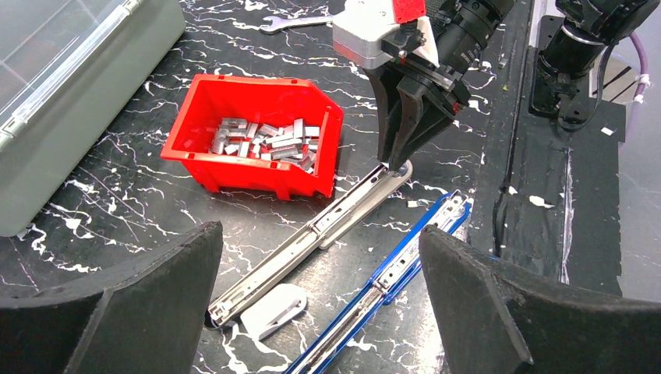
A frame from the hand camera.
[INFO] Euclidean distance to the red bin at (271, 101) from fingertips: 30.4 centimetres.
